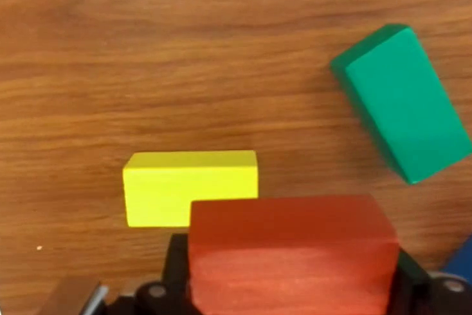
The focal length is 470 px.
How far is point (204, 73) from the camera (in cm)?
21.9
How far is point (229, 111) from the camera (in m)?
0.23
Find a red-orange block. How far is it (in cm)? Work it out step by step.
Position in the image: (292, 257)
Edges: (189, 262), (397, 254)
Apparent span = sqrt((397 - 189)^2 + (262 - 254)^2) = 208 px
Real span: about 6.1 cm
Distance = focal length * real span / apparent span = 470 * 6.1 / 208 = 13.8 cm
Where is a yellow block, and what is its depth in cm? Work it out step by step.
Position in the image: (172, 178)
Edges: (124, 190), (257, 187)
Apparent span = sqrt((257 - 124)^2 + (190 - 187)^2) = 133 px
Real span: about 5.9 cm
Distance = focal length * real span / apparent span = 470 * 5.9 / 133 = 20.8 cm
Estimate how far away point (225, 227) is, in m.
0.14
